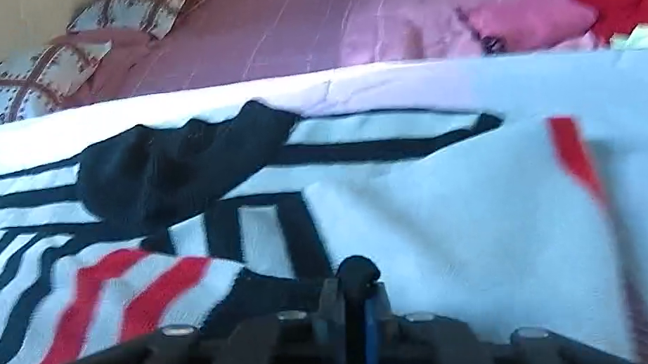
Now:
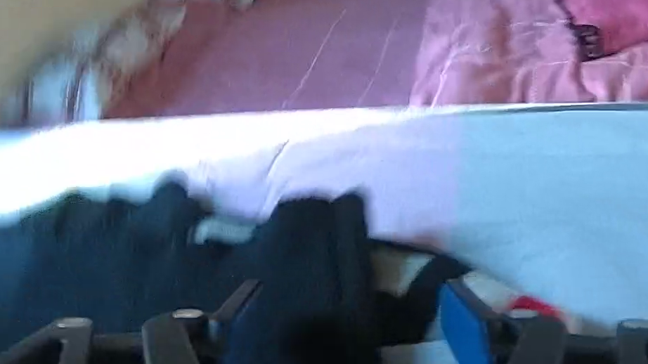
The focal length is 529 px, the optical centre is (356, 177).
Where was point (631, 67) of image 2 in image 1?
hidden
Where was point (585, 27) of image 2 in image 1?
[489, 38]
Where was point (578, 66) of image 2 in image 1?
hidden
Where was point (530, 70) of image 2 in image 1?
hidden
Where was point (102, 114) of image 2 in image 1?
hidden
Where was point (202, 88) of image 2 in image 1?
hidden
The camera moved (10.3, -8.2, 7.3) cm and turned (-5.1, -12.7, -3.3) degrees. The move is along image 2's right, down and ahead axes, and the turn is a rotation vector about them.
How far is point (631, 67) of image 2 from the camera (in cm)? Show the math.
Same point in image 1: hidden, so can't triangulate
Depth ≈ 70.9 cm
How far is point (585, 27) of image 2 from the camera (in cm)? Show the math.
Same point in image 1: (489, 38)
Lens distortion: too large to triangulate
Depth ≈ 78.8 cm
